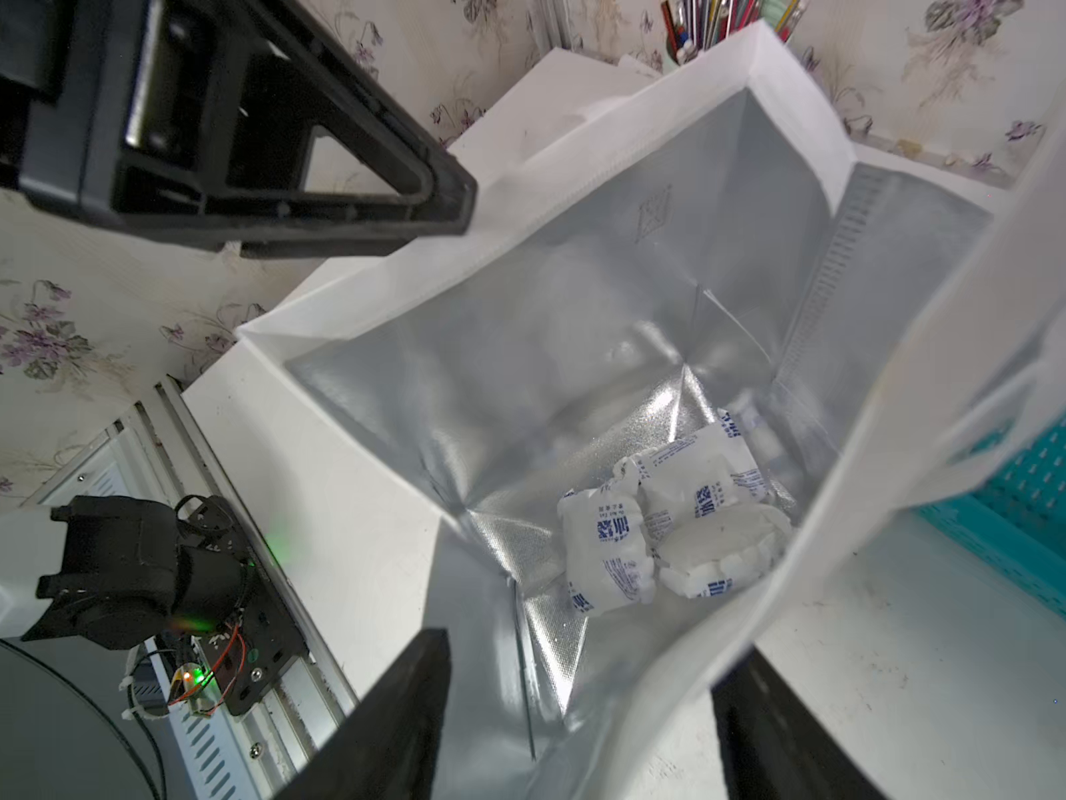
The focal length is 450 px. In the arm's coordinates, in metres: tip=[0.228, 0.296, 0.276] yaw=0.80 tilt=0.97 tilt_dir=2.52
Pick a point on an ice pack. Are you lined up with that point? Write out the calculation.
Ice pack: at (661, 525)
Where the gripper would land if it went straight down: (653, 653)
Gap right in the picture ≈ 0.014 m
Gap up in the picture ≈ 0.080 m
Picture right, in the arm's axes = (cos(yaw), sin(yaw)) = (cos(0.80), sin(0.80)) = (0.697, 0.717)
Picture up, in the arm's axes = (-sin(yaw), cos(yaw)) = (-0.717, 0.697)
Move = gap right × picture right + gap up × picture up = 0.014 × (0.697, 0.717) + 0.080 × (-0.717, 0.697) = (-0.048, 0.066) m
Goal = tip + move = (0.228, 0.296) + (-0.048, 0.066) = (0.180, 0.362) m
Length of the move = √((-0.048)² + 0.066²) = 0.082 m
Lined up (within 0.02 m)? 0.082 ≥ 0.02, so no
